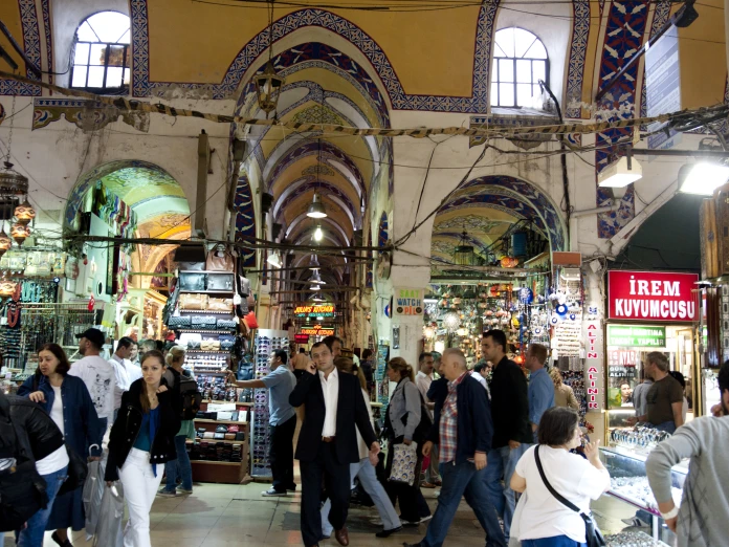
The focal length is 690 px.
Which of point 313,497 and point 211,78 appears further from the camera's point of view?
point 211,78

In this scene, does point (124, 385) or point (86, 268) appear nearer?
point (124, 385)

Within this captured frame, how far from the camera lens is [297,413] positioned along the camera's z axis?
7351 millimetres

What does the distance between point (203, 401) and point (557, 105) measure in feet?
23.9

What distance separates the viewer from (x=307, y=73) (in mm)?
13605

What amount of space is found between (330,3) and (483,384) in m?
7.95

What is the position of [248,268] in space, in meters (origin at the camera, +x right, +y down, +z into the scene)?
(-2.54, -0.10, 15.12)

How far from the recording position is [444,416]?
17.9 feet

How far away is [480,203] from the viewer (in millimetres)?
13916

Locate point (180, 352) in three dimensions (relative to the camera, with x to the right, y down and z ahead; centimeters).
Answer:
(-208, 90, 778)

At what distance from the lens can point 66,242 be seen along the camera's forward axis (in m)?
11.0

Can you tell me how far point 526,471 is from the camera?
11.4ft

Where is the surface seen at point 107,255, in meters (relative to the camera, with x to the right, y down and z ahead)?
(-4.92, -0.35, 13.10)

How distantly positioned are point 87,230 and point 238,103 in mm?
3380

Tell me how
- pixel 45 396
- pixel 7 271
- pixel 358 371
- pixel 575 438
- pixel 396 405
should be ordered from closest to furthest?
pixel 575 438 < pixel 45 396 < pixel 396 405 < pixel 358 371 < pixel 7 271

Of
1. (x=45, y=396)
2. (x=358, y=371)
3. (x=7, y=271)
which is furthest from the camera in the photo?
(x=7, y=271)

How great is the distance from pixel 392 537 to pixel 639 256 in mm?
7074

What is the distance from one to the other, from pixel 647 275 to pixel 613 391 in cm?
194

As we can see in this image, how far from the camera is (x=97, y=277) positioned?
1262cm

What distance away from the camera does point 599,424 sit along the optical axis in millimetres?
10833

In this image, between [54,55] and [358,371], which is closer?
[358,371]

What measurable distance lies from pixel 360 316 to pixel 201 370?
1183 cm

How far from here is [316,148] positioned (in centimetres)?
1834
